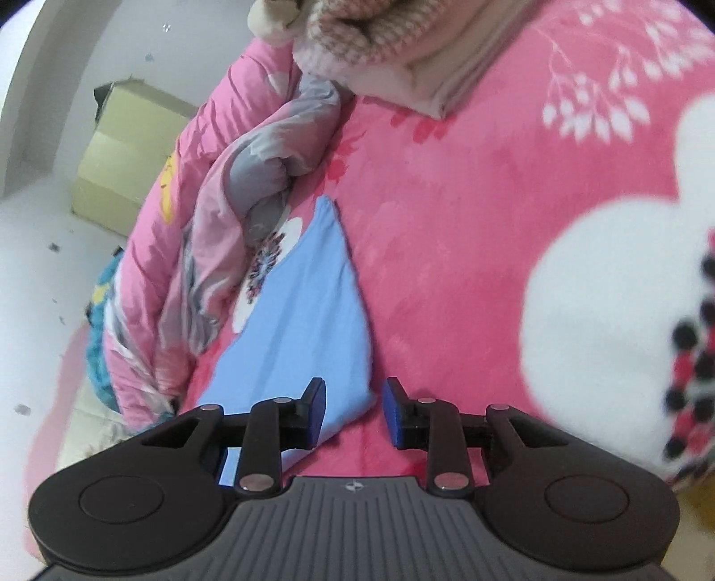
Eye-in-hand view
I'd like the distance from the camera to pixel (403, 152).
306 millimeters

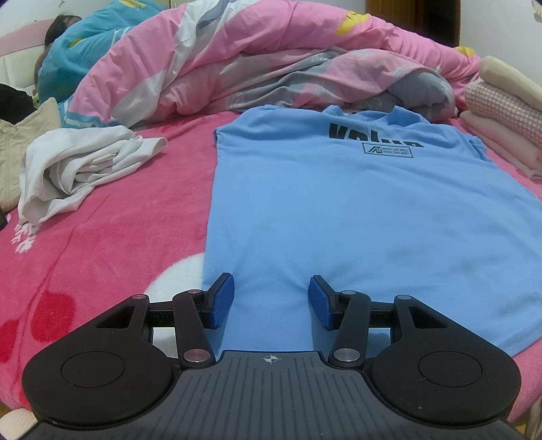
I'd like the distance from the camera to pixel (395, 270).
155 millimeters

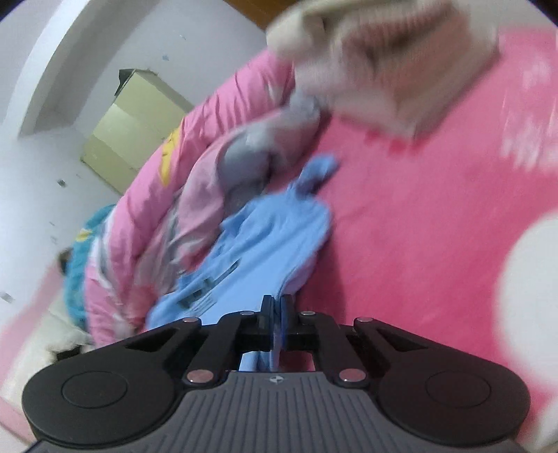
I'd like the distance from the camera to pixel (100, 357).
55 millimeters

